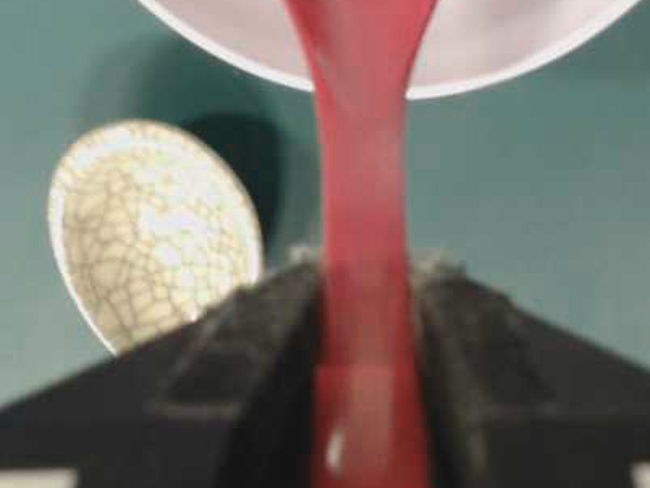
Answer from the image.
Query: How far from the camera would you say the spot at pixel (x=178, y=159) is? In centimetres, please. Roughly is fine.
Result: 29
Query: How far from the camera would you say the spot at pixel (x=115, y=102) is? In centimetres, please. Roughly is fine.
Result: 32
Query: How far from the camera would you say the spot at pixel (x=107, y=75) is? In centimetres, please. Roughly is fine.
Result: 31
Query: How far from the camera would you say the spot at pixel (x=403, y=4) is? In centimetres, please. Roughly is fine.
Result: 16
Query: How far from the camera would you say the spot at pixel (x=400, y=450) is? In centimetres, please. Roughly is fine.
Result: 14
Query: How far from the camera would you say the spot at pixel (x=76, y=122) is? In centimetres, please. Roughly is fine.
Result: 32
